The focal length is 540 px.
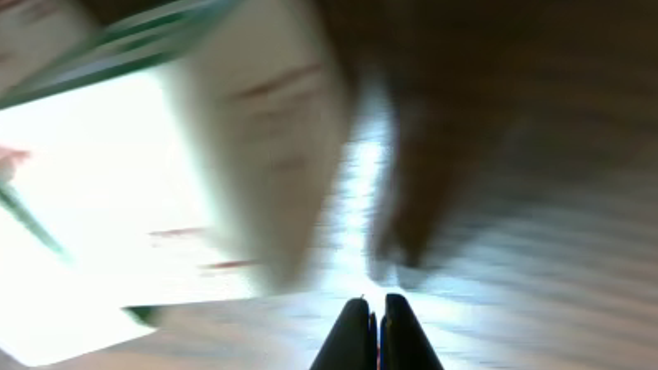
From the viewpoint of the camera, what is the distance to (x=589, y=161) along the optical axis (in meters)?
0.075

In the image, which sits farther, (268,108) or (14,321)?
(14,321)

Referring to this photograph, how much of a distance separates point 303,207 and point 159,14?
0.110 ft

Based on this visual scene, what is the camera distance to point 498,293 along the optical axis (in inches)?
3.82

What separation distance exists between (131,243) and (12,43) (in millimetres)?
33

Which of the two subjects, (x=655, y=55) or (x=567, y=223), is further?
(x=567, y=223)

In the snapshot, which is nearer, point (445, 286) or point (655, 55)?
point (655, 55)

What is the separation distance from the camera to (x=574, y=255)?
8.7cm

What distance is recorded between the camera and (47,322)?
0.088 metres

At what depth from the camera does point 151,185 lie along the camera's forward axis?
0.197ft

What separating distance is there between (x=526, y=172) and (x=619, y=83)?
0.019m

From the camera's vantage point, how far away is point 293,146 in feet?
0.225

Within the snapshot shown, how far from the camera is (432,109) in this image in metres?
0.077

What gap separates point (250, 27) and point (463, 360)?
0.273 ft

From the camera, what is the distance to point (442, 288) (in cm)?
10.0

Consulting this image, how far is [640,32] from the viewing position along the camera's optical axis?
0.062 m

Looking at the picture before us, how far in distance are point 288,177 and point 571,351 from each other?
7.0cm

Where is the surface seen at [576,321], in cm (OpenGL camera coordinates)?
(4.5, -2.5, -9.6)

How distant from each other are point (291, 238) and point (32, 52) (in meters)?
0.045

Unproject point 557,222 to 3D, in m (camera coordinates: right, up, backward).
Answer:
(0.037, -0.006, -0.083)

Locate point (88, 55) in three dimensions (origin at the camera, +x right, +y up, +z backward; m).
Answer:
(-0.030, 0.016, -0.068)
